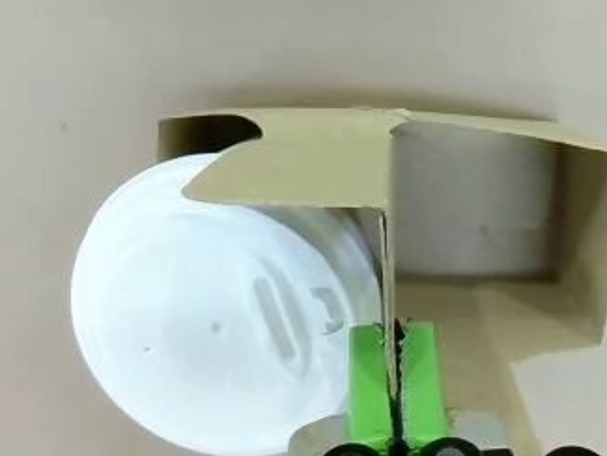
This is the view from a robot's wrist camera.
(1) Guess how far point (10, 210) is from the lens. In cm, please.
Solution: ~37.4 centimetres
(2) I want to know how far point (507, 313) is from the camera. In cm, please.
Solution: ~32.6 centimetres
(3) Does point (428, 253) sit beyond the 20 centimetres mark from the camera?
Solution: yes
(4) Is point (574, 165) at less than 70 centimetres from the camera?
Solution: yes
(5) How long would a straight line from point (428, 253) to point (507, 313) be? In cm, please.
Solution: ~5.3 centimetres
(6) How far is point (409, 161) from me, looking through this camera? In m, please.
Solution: ~0.342 metres
